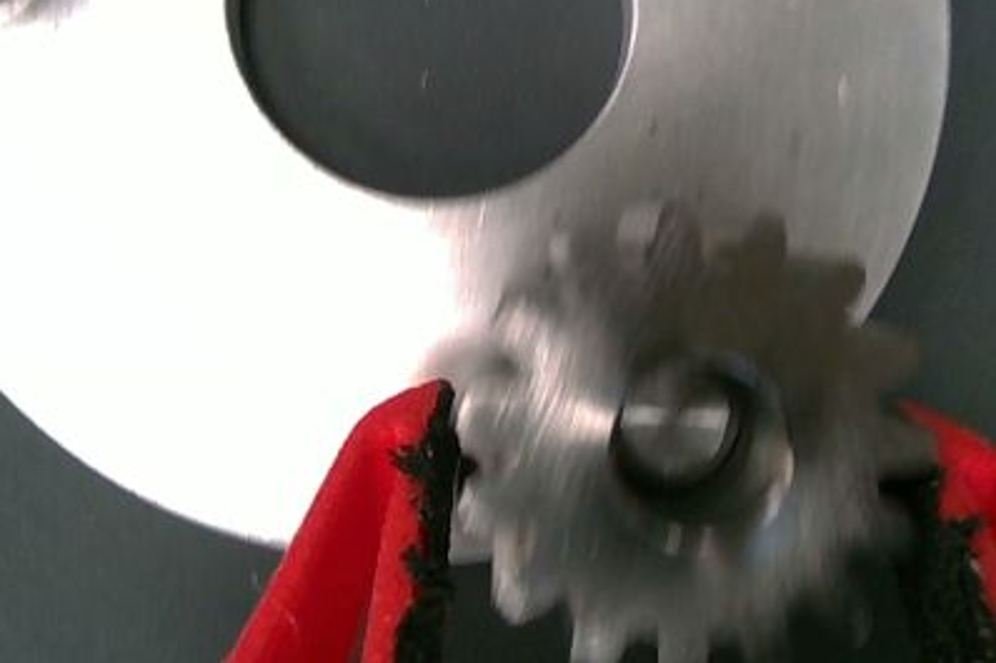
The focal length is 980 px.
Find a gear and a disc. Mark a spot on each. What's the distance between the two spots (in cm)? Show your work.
Gear: pixel (676, 431), depth ≈ 8.5 cm
Disc: pixel (188, 298), depth ≈ 11.3 cm
Gap in the image plane ≈ 5.5 cm
Depth gap = 11.3 - 8.5 = 2.8 cm
Total distance = √(gap in the image plane² + depth gap²) = √(5.5² + 2.8²) = 6.2 cm
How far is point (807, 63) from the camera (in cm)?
12.5
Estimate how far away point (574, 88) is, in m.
0.126
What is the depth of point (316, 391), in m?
0.114
